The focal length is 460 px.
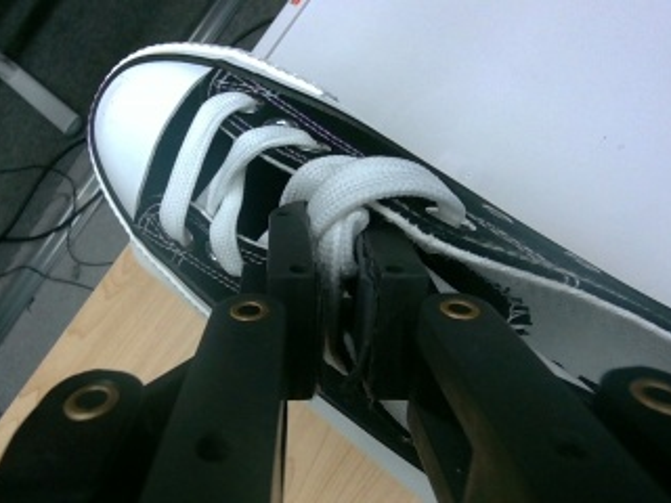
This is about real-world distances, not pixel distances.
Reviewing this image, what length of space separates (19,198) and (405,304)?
1.562 metres

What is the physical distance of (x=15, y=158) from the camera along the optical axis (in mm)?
1331

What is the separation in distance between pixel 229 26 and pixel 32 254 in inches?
34.20

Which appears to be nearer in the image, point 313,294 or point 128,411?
point 128,411

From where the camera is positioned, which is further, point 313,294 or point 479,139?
point 479,139

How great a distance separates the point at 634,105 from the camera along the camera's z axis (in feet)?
0.607

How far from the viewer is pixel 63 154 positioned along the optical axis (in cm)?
129.3

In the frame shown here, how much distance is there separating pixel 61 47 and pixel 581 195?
5.540 ft

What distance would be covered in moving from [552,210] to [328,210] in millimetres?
122

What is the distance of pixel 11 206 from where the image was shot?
4.253 ft

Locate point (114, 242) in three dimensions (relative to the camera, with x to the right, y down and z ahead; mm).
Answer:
(-600, -26, 1186)

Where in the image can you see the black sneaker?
(200,158)

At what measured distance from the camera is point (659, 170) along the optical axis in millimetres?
179

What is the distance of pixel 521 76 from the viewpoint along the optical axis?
0.200 m

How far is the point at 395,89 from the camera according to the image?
217 millimetres

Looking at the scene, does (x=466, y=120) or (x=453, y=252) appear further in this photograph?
(x=466, y=120)

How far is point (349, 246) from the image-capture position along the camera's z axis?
10.1 cm

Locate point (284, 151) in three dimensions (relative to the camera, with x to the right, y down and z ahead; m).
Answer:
(-0.015, -0.029, 0.131)
